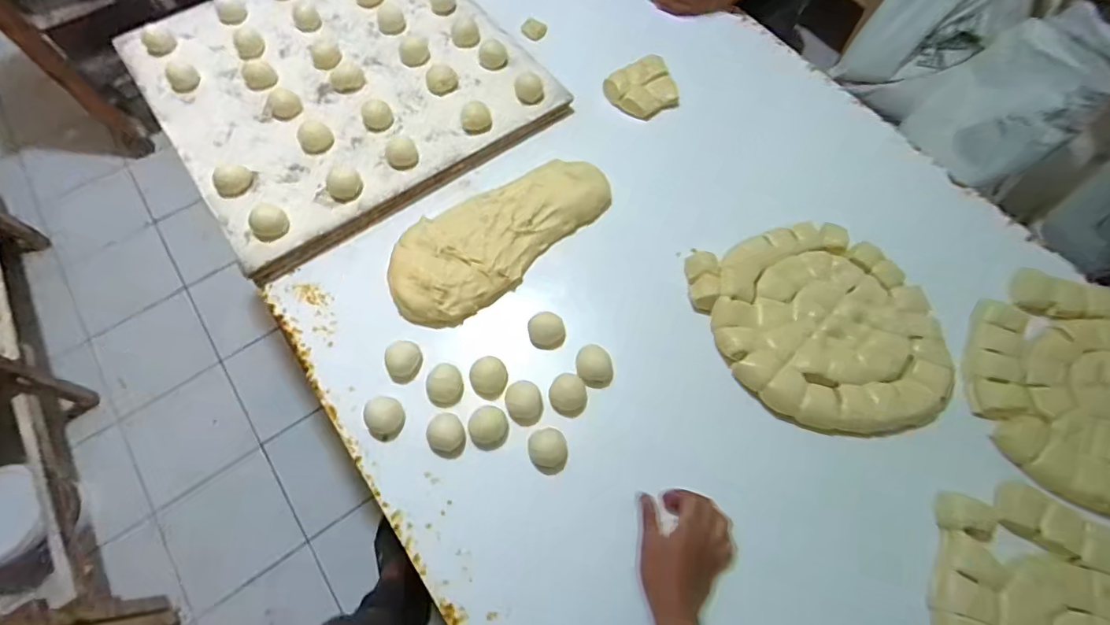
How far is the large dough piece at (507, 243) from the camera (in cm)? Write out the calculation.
Opposite edges: (392, 300), (601, 171)
Real size ≈ 36.0 cm
Size in pixels = √((601 − 392)² + (300 − 171)²) = 246 px
Focal length ≈ 530 px
Depth = focal length × real size ÷ size in pixels = 530 × 36.0 ÷ 246 = 77.6 cm
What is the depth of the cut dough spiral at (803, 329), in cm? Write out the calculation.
Opposite edges: (710, 329), (941, 329)
Real size ≈ 31.0 cm
Size in pixels = 941 − 710 = 231 px
Depth = focal length × real size ÷ size in pixels = 530 × 31.0 ÷ 231 = 71.1 cm
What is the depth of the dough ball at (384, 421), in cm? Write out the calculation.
Opposite edges: (383, 396), (383, 441)
Real size ≈ 5.9 cm
Size in pixels = 441 − 396 = 45 px
Depth = focal length × real size ÷ size in pixels = 530 × 5.9 ÷ 45 = 69.5 cm
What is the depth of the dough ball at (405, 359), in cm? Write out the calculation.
Opposite edges: (402, 340), (402, 383)
Real size ≈ 5.7 cm
Size in pixels = 383 − 340 = 43 px
Depth = focal length × real size ÷ size in pixels = 530 × 5.7 ÷ 43 = 70.3 cm
